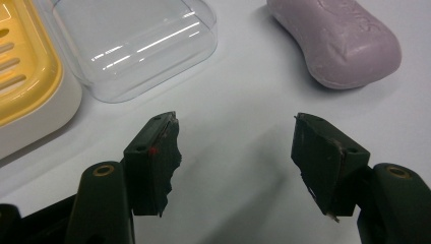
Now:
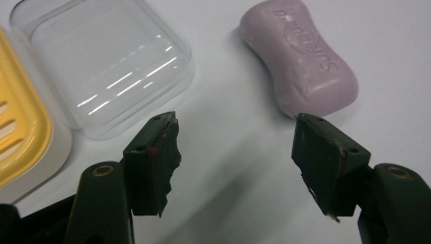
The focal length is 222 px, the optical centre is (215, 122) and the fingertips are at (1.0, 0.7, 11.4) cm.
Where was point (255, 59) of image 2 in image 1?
[282, 34]
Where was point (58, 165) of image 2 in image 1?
[63, 119]
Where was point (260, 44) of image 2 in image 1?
[290, 12]
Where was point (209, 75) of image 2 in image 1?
[233, 47]
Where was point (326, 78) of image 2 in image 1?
[367, 38]
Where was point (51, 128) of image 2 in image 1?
[61, 73]
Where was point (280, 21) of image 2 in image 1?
out of view
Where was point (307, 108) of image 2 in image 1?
[346, 69]
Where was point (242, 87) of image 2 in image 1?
[267, 59]
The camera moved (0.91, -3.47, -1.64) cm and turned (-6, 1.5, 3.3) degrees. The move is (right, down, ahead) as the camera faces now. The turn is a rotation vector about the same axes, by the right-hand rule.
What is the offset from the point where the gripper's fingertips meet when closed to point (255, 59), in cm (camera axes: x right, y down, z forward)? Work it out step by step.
Match in image 1: (282, 34)
Lens distortion: small
Corrected for the turn = (282, 34) rotated by (6, -1.5, -3.3) degrees = (273, 3)
Parallax in y = 3 - 59 = -56 px
Pixels from centre = 3 - 122 = -119 px
Depth = (focal length * move down - pixels from centre * move ahead) / parallax = (222 * (-3.47) - (-119) * (-1.64)) / (-56) = (-770.34 - 195.16) / (-56) = -965.5 / (-56) = 17.2 cm
Right of the camera = (x - centre x) * depth / focal length = (255 - 215) * 17.2 / 222 = 3.1 cm
Down from the camera = (y - centre y) * depth / focal length = (59 - 122) * 17.2 / 222 = -4.9 cm
Offset = (right, down, depth) - fingertips = (3.1, -4.9, 17.2) - (1.0, 0.7, 11.4) = (2.1, -5.6, 5.8) cm
Would the fingertips close on that exact spot? no
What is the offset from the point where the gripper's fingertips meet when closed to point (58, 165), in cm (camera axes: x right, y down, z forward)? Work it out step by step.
Match in image 1: (63, 119)
Lens distortion: small
Corrected for the turn = (63, 119) rotated by (6, -1.5, -3.3) degrees = (53, 105)
Parallax in y = 105 - 165 = -60 px
Pixels from centre = 105 - 122 = -17 px
Depth = (focal length * move down - pixels from centre * move ahead) / parallax = (222 * (-3.47) - (-17) * (-1.64)) / (-60) = (-770.34 - 27.88) / (-60) = -798.22 / (-60) = 13.3 cm
Right of the camera ~ -9.6 cm
Down from the camera ~ 2.6 cm
Offset = (right, down, depth) - fingertips = (-9.6, 2.6, 13.3) - (1.0, 0.7, 11.4) = (-10.6, 1.9, 1.9) cm
Would the fingertips close on that exact spot? no
